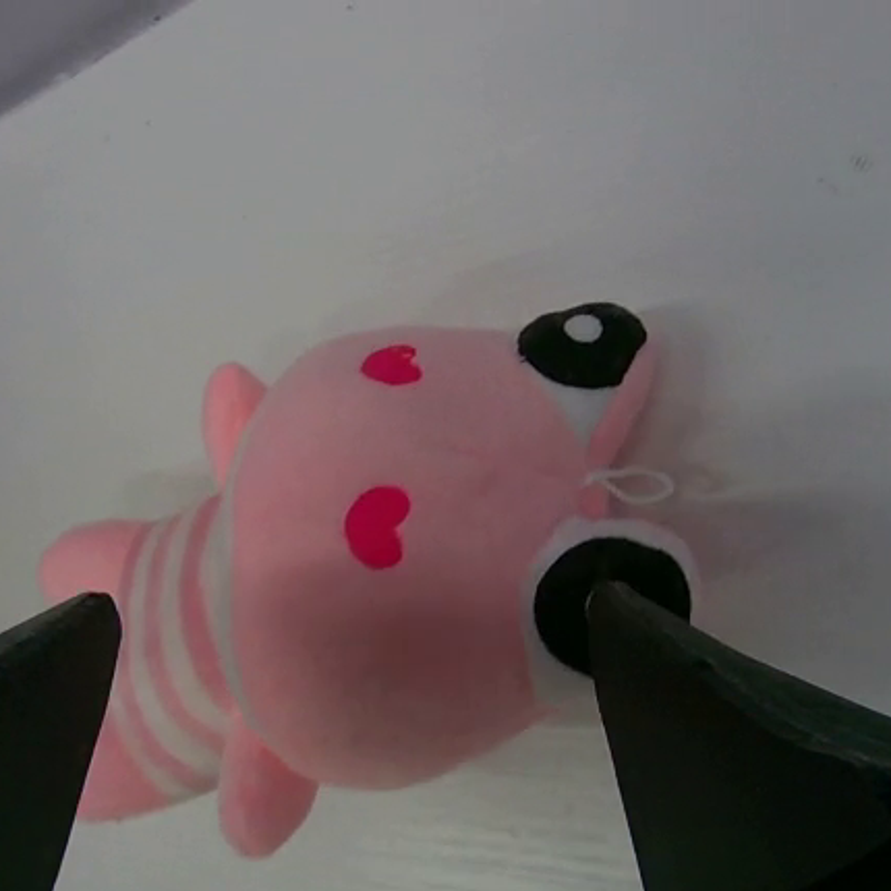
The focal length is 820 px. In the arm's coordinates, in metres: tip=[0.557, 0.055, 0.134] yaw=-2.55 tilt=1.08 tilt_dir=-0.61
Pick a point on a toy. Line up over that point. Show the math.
Toy: pixel (359, 616)
Spot straight below the gripper: (404, 606)
Offset right in the image ≈ -0.010 m
Offset up in the image ≈ -0.002 m
Image right, in the arm's axes = (cos(yaw), sin(yaw)) = (cos(-2.55), sin(-2.55)) = (-0.830, -0.558)
Image up, in the arm's axes = (-sin(yaw), cos(yaw)) = (0.558, -0.830)
Move = offset right × image right + offset up × image up = -0.010 × (-0.830, -0.558) + (-0.002) × (0.558, -0.830) = (0.007, 0.007) m
Target = tip + move = (0.557, 0.055) + (0.007, 0.007) = (0.564, 0.062) m
Distance to move = √(0.007² + 0.007²) = 0.010 m
Lined up before moving (within 0.02 m)? 0.010 < 0.02, so yes
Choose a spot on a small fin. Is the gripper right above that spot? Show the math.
Small fin: pixel (266, 798)
Spot straight below the gripper: (404, 606)
Offset right in the image ≈ -0.051 m
Offset up in the image ≈ -0.048 m
Image right, in the arm's axes = (cos(yaw), sin(yaw)) = (cos(-2.55), sin(-2.55)) = (-0.830, -0.558)
Image up, in the arm's axes = (-sin(yaw), cos(yaw)) = (0.558, -0.830)
Move = offset right × image right + offset up × image up = -0.051 × (-0.830, -0.558) + (-0.048) × (0.558, -0.830) = (0.016, 0.068) m
Target = tip + move = (0.557, 0.055) + (0.016, 0.068) = (0.573, 0.123) m
Distance to move = √(0.016² + 0.068²) = 0.070 m
Lined up (within 0.02 m)? 0.070 ≥ 0.02, so no
